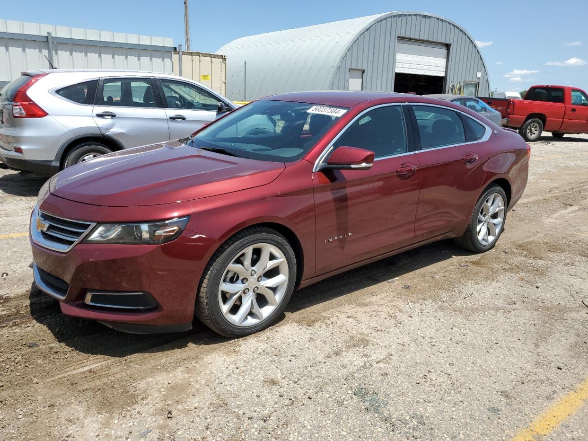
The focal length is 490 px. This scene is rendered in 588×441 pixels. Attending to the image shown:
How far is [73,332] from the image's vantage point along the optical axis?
10.9 ft

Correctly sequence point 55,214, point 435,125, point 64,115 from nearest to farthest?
point 55,214 → point 435,125 → point 64,115

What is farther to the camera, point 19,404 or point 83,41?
point 83,41

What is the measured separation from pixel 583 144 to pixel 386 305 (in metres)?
18.3

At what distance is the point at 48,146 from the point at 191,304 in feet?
15.6

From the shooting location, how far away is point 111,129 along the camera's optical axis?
7.06 metres

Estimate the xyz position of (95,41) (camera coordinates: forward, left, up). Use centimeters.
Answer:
(1342, 545, 490)

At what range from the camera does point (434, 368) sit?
308 cm

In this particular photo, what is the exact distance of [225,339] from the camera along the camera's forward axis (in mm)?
3342

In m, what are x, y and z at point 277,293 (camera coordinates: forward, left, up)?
(3.45, 0.11, -0.51)

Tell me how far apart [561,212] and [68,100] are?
7.33 meters

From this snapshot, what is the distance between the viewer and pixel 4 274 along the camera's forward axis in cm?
422

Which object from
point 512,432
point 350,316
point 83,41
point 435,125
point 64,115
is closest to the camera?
point 512,432

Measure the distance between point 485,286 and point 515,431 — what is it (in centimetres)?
203

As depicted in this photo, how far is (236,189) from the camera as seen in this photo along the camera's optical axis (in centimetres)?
314

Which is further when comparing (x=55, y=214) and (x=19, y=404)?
(x=55, y=214)

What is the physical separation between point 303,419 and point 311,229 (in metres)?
1.36

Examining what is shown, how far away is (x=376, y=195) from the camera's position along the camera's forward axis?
3897mm

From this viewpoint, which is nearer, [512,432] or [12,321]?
[512,432]

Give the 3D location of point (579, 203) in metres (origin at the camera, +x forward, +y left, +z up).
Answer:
(8.01, -4.67, 0.28)

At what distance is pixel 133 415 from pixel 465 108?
430 cm

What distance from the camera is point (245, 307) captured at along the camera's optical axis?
10.8 feet

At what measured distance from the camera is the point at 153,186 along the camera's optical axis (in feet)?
10.1
